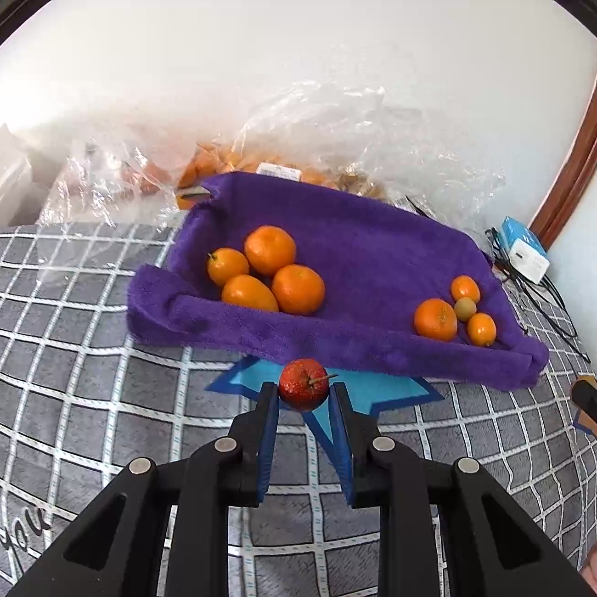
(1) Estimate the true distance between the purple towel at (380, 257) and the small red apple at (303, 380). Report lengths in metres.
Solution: 0.221
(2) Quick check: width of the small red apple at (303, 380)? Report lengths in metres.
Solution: 0.021
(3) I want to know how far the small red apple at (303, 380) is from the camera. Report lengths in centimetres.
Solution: 11.2
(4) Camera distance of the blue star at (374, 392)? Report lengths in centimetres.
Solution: 19.6
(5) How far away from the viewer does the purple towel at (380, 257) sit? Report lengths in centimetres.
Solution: 29.5
